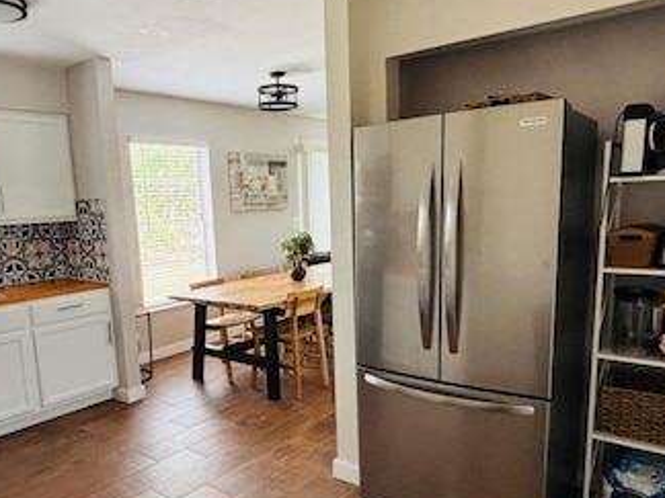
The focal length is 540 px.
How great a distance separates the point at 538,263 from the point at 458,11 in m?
1.12

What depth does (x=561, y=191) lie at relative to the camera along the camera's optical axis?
1969mm

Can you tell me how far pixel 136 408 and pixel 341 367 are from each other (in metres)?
1.82

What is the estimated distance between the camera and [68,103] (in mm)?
3836

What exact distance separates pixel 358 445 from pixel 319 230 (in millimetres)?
4763

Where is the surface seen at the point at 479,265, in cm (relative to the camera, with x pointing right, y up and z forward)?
(53, -7, 209)

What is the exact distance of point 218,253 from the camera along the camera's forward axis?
5422mm

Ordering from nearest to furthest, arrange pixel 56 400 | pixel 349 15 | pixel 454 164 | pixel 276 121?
pixel 454 164, pixel 349 15, pixel 56 400, pixel 276 121

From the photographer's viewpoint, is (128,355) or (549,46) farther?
(128,355)

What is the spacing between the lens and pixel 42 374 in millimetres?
3297

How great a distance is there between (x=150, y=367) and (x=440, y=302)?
3192 mm

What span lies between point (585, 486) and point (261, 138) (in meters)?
4.70

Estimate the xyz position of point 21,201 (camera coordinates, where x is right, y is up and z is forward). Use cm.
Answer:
(-215, 32, 354)

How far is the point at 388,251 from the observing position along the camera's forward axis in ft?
7.51

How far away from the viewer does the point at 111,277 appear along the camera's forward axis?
372 centimetres

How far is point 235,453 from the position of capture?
297 centimetres

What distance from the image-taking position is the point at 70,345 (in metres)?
3.47

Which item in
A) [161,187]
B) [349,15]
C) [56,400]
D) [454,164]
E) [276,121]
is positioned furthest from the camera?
[276,121]

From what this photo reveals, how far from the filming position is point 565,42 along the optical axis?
8.31 ft

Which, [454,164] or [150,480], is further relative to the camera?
[150,480]

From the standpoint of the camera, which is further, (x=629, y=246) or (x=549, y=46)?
(x=549, y=46)

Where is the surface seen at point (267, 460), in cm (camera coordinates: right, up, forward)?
(-37, -119, 291)

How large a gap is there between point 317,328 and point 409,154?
7.18ft
